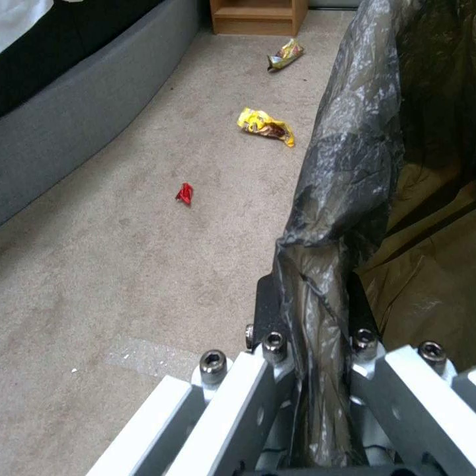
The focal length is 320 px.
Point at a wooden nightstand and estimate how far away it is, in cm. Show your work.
Location: (255, 22)
Opposite edges: (212, 18), (303, 18)
Size in pixels = 303 - 212 = 91 px
True size ≈ 37.1 cm
Depth = focal length × true size / size in pixels = 320 × 37.1 / 91 = 130.5 cm
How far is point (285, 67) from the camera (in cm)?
109.5
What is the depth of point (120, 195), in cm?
75.5
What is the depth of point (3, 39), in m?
0.589
